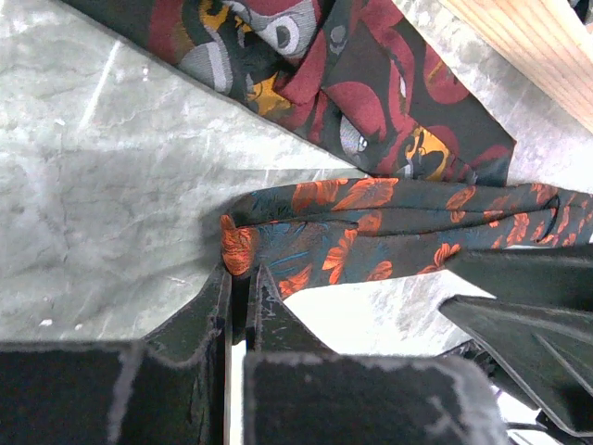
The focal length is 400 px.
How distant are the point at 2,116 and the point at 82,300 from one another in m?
0.066

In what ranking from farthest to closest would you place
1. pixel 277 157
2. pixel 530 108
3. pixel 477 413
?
pixel 530 108, pixel 277 157, pixel 477 413

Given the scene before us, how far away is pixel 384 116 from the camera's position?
18.9 cm

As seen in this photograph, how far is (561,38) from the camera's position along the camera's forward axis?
0.205 metres

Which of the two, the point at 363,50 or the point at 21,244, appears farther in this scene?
the point at 363,50

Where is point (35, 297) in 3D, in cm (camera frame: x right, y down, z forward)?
(-8.5, 2.4, 12.3)

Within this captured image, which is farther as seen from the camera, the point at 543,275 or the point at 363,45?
the point at 543,275

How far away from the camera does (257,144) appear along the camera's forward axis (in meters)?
0.160

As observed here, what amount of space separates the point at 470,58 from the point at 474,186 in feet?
0.272

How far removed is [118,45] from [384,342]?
0.893 feet

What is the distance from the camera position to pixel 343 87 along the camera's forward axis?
6.23 inches

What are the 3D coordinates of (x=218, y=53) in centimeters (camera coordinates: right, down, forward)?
(-2.5, -5.4, 12.6)

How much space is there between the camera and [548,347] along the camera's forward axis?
17.3 centimetres

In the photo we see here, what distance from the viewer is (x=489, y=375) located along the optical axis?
1.670 ft

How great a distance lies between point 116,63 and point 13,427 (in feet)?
0.363

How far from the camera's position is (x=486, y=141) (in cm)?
27.9

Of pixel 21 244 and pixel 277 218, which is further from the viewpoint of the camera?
pixel 277 218

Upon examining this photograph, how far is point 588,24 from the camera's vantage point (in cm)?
20.2

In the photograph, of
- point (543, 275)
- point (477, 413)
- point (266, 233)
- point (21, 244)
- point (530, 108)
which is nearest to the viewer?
point (477, 413)

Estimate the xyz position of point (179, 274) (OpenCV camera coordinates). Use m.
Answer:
(-0.048, 0.021, 0.158)

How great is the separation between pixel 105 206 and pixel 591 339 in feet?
0.602

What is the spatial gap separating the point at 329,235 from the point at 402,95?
7.5 centimetres

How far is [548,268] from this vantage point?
186 mm
